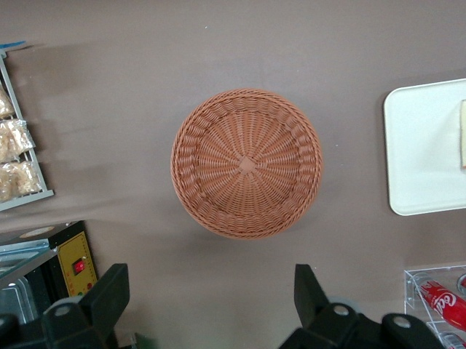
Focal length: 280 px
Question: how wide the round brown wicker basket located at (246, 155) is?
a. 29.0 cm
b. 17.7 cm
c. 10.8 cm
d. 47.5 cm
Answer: a

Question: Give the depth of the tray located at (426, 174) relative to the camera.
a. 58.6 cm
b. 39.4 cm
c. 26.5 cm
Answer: a

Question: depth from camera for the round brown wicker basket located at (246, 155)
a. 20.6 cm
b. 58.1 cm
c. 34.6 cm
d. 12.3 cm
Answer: b

